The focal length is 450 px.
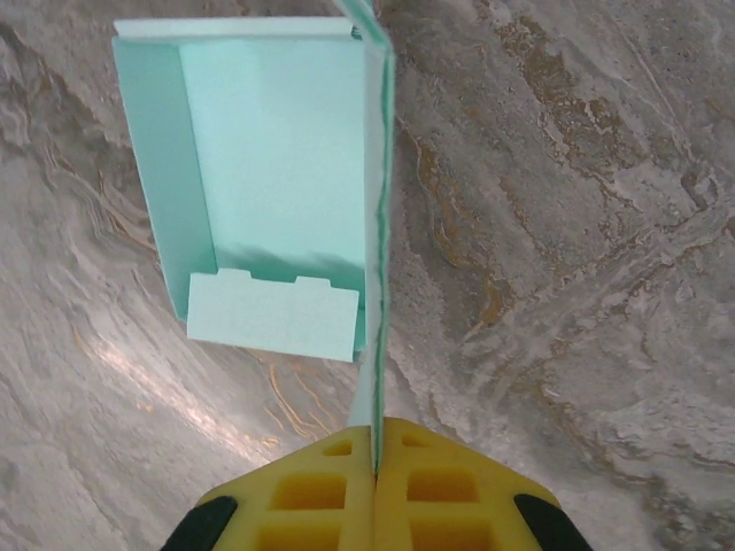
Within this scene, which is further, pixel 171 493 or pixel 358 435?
pixel 171 493

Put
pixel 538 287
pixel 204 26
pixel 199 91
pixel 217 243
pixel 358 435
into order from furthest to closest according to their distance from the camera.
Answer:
pixel 538 287, pixel 217 243, pixel 199 91, pixel 204 26, pixel 358 435

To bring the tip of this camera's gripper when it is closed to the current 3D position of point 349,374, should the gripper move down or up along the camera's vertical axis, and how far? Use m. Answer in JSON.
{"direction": "down", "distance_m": 0.028}

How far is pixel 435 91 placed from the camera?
11.19 inches

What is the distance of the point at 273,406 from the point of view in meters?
0.291

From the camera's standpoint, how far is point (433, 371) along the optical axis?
0.288m

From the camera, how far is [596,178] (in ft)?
0.926

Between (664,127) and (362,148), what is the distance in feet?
0.654

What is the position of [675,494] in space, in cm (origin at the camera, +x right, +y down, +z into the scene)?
(19.6, 14.0, 28.4)

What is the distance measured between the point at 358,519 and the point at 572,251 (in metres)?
0.265

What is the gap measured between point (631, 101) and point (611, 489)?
0.248 meters

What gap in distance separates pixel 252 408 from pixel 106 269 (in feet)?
0.434

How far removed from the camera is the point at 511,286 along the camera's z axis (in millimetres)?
285

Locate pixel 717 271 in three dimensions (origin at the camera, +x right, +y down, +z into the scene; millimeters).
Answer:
(220, -3, 281)

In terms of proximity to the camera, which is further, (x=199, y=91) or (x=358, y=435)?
(x=199, y=91)

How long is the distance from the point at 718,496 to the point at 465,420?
16.7 cm

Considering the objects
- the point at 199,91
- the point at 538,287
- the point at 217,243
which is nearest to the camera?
the point at 199,91

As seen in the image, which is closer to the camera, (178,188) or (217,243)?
(178,188)

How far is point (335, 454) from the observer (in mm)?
78

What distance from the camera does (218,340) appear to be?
25.1 centimetres

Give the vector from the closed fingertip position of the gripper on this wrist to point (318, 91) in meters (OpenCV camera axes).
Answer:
(-0.025, -0.124, 0.121)

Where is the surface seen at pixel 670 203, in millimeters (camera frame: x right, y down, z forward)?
(190, -46, 281)

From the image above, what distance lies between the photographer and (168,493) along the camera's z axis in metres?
0.293

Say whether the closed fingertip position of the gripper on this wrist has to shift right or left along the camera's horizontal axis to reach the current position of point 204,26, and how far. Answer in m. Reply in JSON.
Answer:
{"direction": "left", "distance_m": 0.066}

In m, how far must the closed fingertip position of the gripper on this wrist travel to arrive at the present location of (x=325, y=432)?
0.210

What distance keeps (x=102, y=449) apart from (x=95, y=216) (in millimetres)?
154

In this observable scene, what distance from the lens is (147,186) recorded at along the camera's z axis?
21.6 cm
